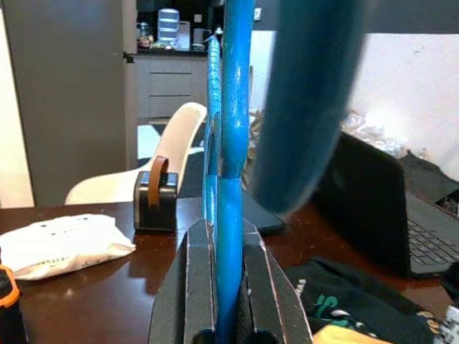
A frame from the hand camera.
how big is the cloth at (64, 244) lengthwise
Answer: approximately 156mm
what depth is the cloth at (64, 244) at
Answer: approximately 435mm
